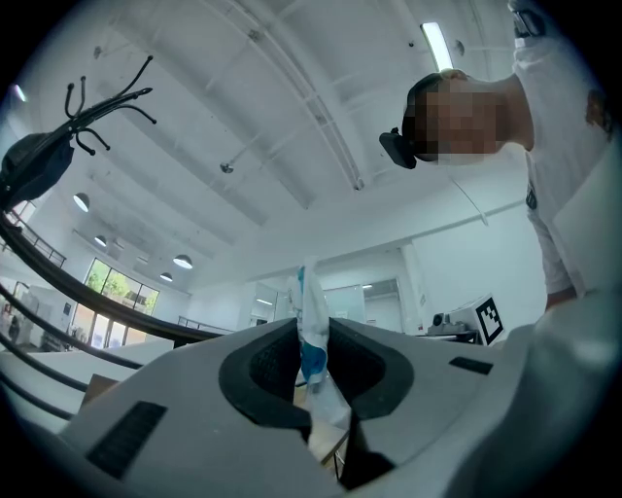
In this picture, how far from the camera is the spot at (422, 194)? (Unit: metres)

2.12m

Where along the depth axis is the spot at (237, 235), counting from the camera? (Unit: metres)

4.89m

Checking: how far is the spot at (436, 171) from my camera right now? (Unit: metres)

2.13m

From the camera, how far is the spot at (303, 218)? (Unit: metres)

3.54m

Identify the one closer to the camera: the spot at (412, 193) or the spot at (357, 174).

the spot at (412, 193)

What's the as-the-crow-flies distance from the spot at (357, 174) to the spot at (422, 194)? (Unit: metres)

1.30m

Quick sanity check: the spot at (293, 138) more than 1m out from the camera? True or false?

true

